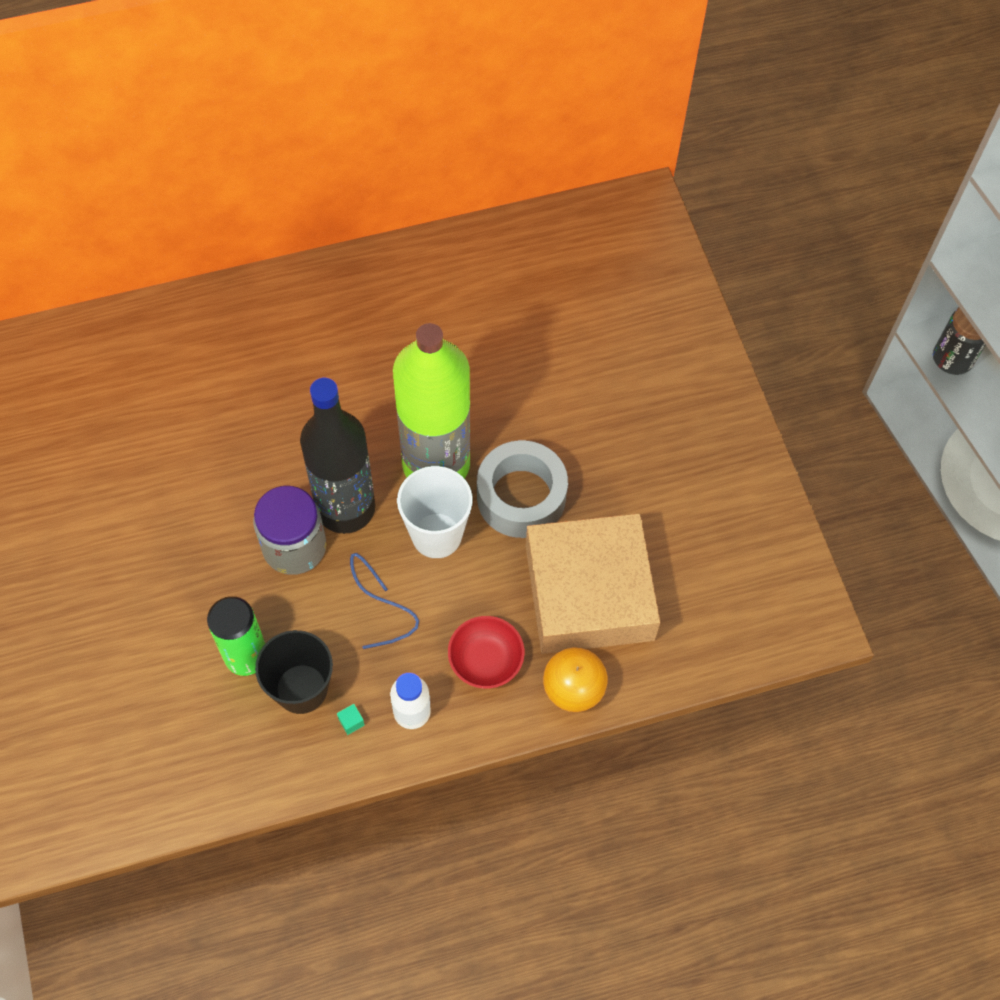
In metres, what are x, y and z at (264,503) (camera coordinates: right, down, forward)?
(-0.282, 0.004, 1.779)

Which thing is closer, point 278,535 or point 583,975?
point 278,535

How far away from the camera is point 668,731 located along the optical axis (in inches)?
95.94

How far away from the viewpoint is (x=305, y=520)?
5.807 ft

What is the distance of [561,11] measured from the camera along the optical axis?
70.15 inches

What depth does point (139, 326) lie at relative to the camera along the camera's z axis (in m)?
2.001

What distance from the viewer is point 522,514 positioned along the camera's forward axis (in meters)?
1.837

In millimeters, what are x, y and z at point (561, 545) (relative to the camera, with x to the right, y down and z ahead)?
(75, 55, 1802)

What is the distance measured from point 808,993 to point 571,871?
1.319ft

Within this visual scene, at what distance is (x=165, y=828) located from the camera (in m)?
1.712

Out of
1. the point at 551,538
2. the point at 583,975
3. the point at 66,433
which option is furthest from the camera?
the point at 583,975

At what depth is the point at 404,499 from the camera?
1.803 metres

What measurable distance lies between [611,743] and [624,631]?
2.286ft

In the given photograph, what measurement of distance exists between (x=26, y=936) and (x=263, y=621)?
0.822m

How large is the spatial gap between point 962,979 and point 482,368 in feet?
3.954

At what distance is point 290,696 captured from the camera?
1.778 meters

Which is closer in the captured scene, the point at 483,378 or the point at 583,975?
the point at 483,378
